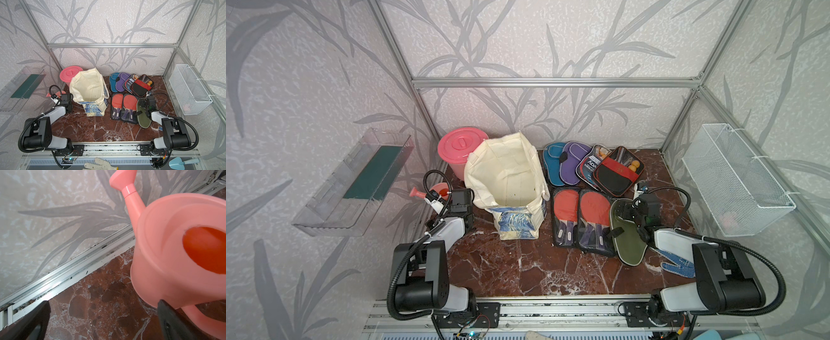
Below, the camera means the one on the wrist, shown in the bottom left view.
- Need to align with the pink watering can at (184, 257): what's my horizontal and vertical correction? Measure in inches. Reply in plain English.
- 2.4 in right and 1.7 in up should do it.
- distance from camera to the pink watering can at (184, 257)? Measure in inches. Reply in plain English.
- Around 3.2 in.
